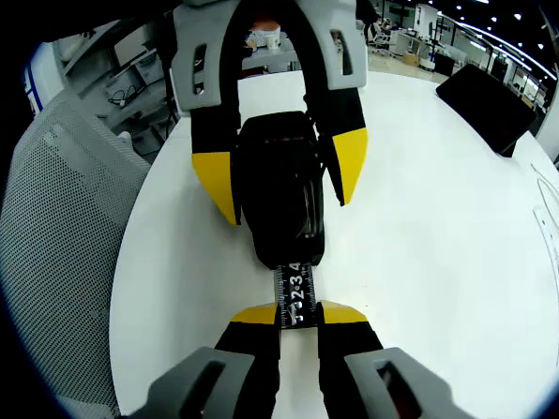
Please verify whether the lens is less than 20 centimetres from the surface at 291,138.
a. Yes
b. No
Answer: a
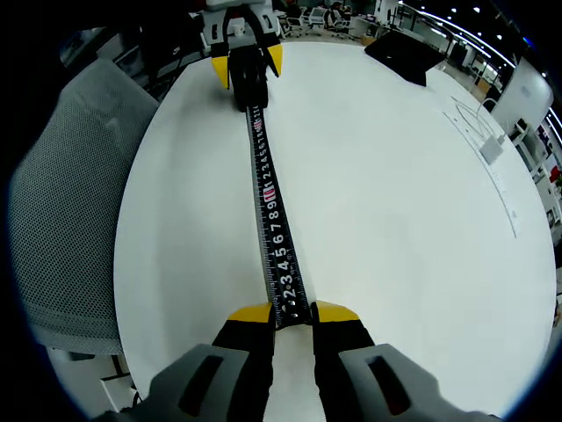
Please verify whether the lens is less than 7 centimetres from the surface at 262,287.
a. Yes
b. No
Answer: b
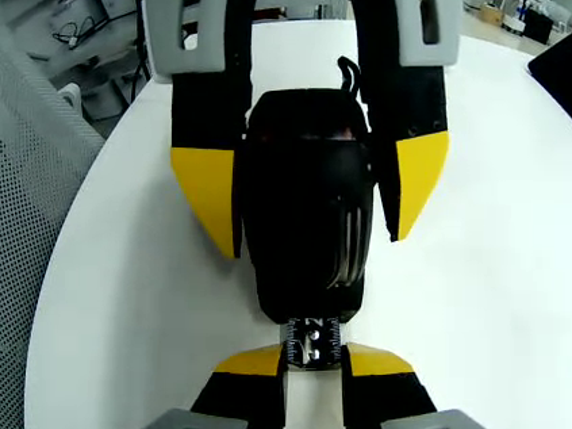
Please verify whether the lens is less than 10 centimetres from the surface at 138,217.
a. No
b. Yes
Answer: a
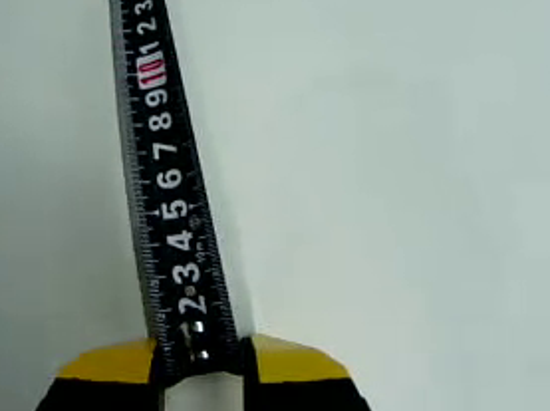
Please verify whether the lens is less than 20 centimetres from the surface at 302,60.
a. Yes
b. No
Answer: a
